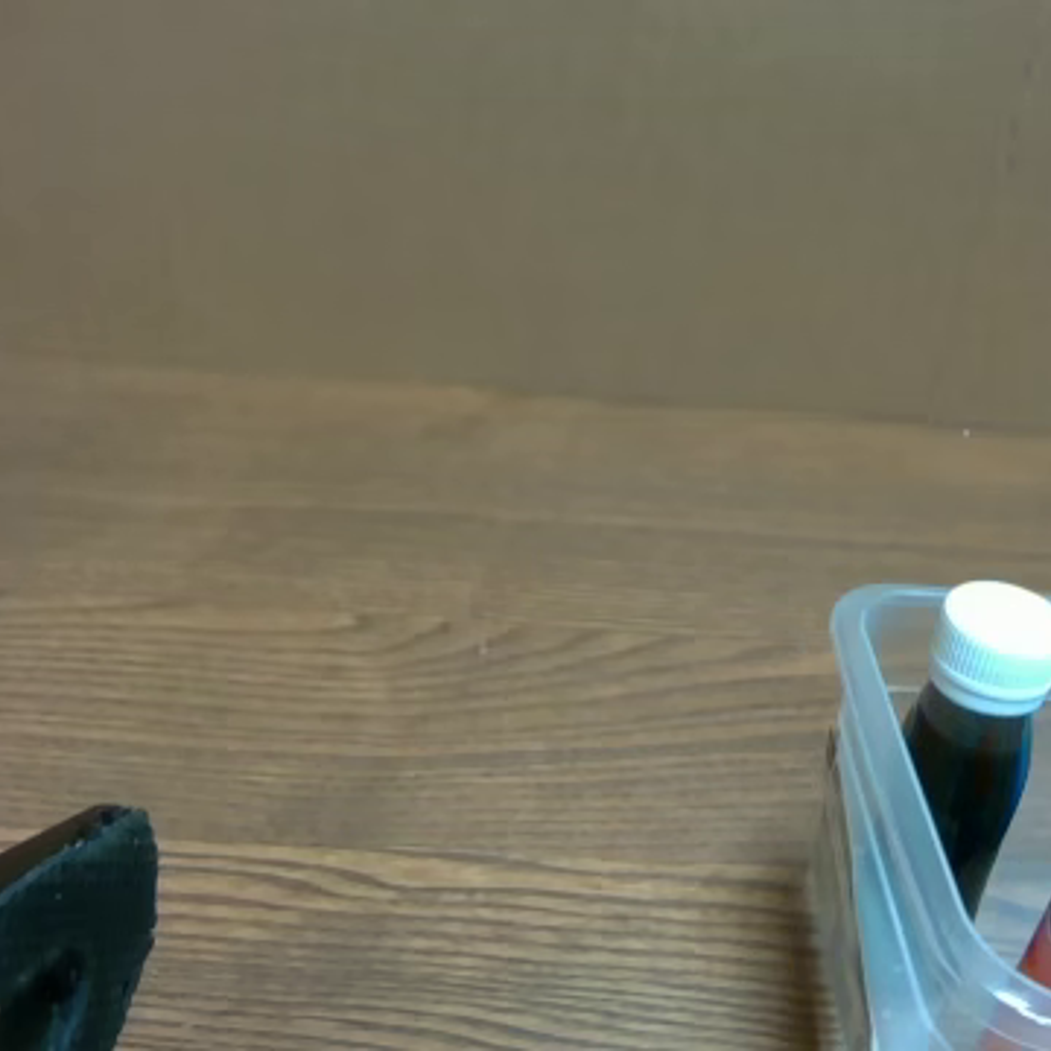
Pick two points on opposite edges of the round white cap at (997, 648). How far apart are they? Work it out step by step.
True size ≈ 3.2 cm
Opposite edges: (980, 712), (1014, 588)
Size in the image = √((1014 - 980)² + (712 - 588)²) = 129 px
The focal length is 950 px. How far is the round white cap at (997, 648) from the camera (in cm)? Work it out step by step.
Distance = focal length · true size / size in the image = 950 · 3.2 / 129 = 23.6 cm
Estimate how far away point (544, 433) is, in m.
0.560
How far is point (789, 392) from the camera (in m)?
0.612
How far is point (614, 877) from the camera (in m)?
0.294
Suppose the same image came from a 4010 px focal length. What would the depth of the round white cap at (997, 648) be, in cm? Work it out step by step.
Distance = focal length · true size / size in the image = 4010 · 3.2 / 129 = 99.5 cm
